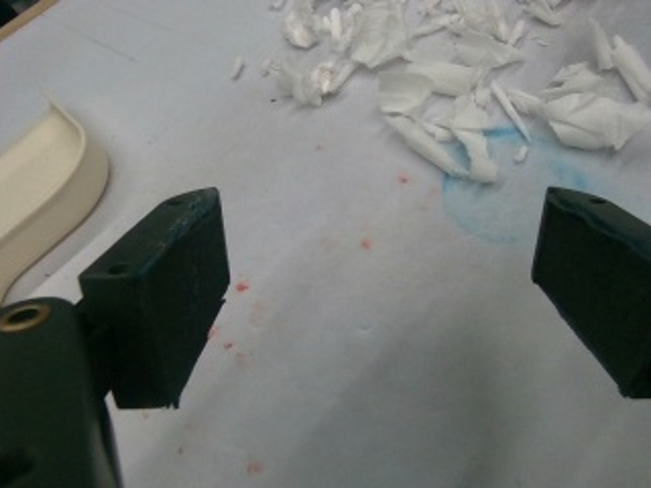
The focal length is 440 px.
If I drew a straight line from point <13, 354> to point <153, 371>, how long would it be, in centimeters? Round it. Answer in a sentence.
The 3D distance between point <13, 354> and point <153, 371> comes to 2cm.

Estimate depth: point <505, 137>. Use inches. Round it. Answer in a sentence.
Point <505, 137> sits 6in from the camera.

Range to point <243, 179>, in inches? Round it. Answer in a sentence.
In camera coordinates, point <243, 179> has a depth of 7in.

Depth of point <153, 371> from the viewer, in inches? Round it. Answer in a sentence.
Point <153, 371> sits 3in from the camera.

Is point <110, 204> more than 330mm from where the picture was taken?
nope

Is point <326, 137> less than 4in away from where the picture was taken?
nope

